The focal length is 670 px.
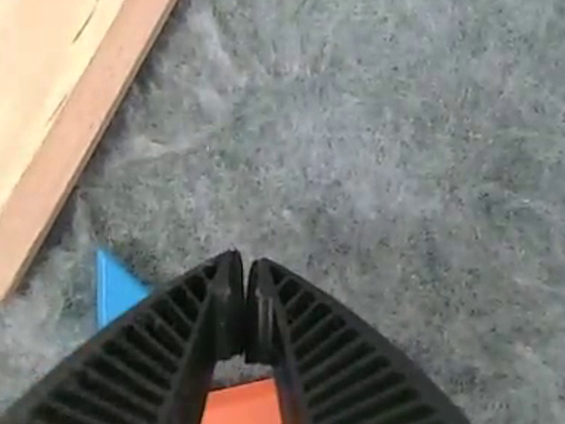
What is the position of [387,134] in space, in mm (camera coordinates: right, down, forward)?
(29, -21, 183)

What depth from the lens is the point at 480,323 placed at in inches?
7.32

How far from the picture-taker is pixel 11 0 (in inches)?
6.35

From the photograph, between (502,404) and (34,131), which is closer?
(34,131)

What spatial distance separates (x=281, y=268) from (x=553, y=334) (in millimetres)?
99

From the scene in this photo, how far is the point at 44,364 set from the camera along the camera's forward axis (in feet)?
0.528

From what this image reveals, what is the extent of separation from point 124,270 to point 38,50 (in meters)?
0.058

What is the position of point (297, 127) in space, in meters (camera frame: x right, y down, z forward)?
(0.004, -0.023, 0.177)

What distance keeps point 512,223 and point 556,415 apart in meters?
0.053

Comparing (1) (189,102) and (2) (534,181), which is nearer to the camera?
(1) (189,102)

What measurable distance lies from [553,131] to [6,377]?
0.524 feet

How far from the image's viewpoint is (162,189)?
0.555 feet

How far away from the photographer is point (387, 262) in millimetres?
182

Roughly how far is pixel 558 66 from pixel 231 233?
0.108 metres

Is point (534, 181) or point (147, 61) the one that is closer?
point (147, 61)

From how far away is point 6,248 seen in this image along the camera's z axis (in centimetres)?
15.3

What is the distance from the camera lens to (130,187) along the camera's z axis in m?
0.167

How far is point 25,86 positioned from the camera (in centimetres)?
16.1

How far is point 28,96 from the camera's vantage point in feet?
0.526

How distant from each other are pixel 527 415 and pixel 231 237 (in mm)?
94

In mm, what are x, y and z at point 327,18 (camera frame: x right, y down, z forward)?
(12, -53, 180)
